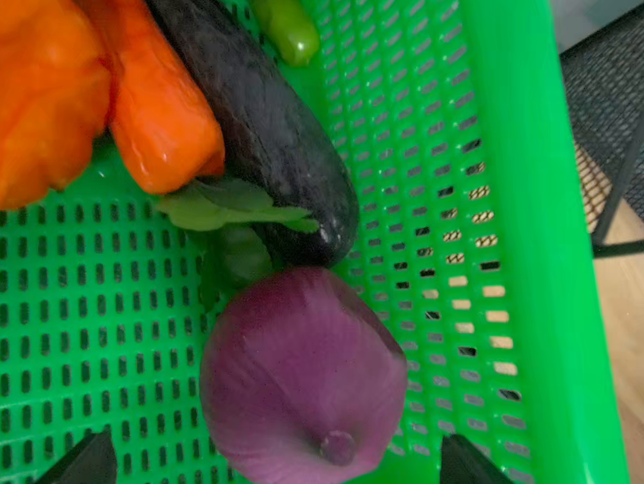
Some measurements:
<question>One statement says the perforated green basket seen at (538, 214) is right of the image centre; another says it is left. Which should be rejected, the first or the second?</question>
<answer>the second</answer>
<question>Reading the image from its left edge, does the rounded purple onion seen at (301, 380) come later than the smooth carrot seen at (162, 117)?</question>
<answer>yes</answer>
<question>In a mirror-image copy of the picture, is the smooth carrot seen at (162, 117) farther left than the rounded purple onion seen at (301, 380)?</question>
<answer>no</answer>
